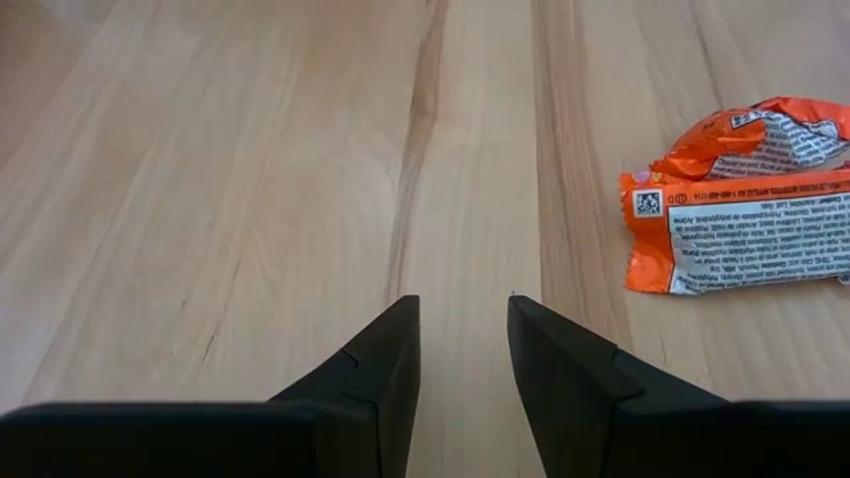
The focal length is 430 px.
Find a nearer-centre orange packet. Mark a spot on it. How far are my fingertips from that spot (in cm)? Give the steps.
Where the fingertips would meet: at (468, 318), depth ≈ 11.0 cm
Nearer-centre orange packet: at (736, 213), depth ≈ 12.2 cm
Forward = object depth - fingertip depth = 12.2 - 11.0 = 1.2 cm
Right of the fingertips ≈ 7.8 cm
Down from the fingertips ≈ -2.8 cm
Straight-line distance = √(forward² + right² + down²) = √(1.2² + 7.8² + (-2.8)²) = 8.4 cm
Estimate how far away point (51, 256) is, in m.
0.135
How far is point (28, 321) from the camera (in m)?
0.125
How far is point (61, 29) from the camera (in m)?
0.184
